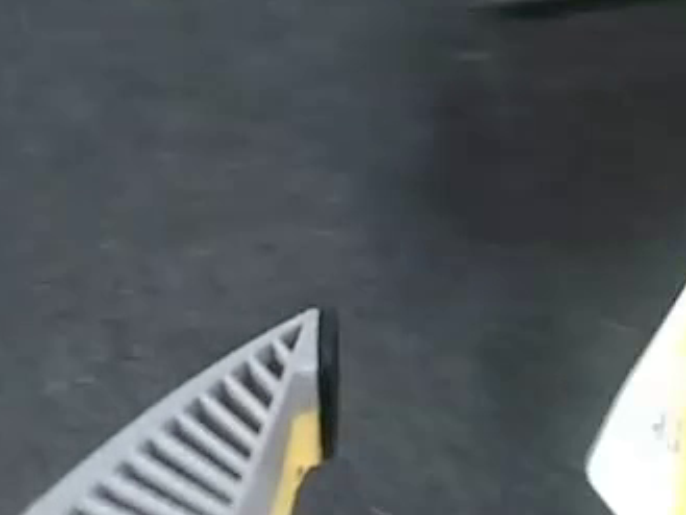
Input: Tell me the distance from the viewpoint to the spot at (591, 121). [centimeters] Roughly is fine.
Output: ~14 cm
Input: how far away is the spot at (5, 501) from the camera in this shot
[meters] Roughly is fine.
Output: ~0.17 m
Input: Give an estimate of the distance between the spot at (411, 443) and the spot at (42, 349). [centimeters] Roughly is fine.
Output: ~6 cm
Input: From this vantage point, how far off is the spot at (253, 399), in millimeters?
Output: ~111 mm
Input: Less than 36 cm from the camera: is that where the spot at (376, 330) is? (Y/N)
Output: Y
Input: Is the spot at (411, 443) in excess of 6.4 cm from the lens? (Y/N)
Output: Y
